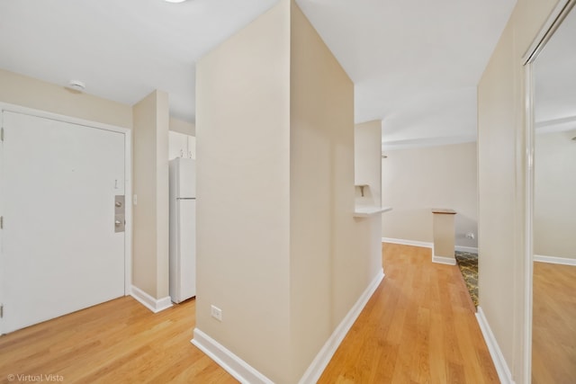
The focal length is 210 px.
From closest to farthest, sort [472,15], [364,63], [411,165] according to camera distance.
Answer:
[472,15], [364,63], [411,165]

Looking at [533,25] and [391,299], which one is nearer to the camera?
[533,25]

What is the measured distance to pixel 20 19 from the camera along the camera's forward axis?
1373mm

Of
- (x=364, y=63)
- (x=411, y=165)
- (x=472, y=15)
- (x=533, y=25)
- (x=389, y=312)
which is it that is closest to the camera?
(x=533, y=25)

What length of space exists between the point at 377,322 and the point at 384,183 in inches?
162

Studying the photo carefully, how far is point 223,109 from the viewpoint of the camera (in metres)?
1.55

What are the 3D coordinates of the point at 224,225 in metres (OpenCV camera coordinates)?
(-0.47, 0.25, 1.53)

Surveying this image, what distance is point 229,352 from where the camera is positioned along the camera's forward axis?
1.50m

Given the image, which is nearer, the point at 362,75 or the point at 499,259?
the point at 499,259

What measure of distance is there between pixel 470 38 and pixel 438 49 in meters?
0.19

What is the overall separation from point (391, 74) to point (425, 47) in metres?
0.39

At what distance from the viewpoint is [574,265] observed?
101 centimetres

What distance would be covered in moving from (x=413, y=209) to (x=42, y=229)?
6.37 metres

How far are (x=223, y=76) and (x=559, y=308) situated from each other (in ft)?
7.90

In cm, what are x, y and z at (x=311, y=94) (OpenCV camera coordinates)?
(16, -67, 142)

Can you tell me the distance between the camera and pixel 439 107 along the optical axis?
2834 mm

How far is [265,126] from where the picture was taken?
1.29 meters

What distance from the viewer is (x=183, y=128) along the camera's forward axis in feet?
10.4

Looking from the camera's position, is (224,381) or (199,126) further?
(199,126)

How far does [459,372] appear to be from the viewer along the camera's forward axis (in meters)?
1.46

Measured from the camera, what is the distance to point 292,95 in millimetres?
1200

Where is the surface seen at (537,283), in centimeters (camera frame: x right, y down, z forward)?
(132, 49, 109)

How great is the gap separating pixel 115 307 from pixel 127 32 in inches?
108
